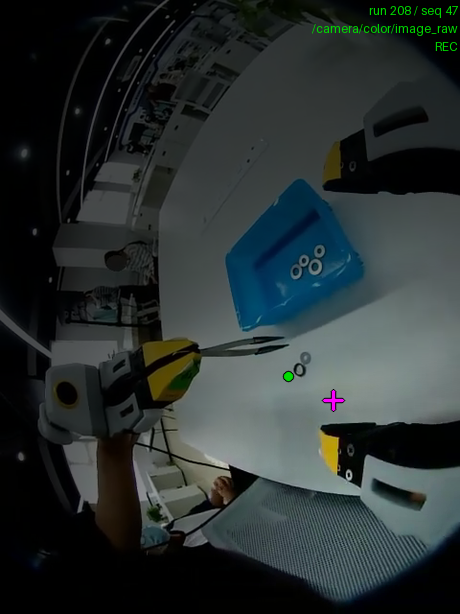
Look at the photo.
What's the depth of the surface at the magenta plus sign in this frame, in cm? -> 19.5 centimeters
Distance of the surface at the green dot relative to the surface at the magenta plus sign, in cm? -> 7.5 centimeters
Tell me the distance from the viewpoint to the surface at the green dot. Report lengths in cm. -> 25.7 centimeters
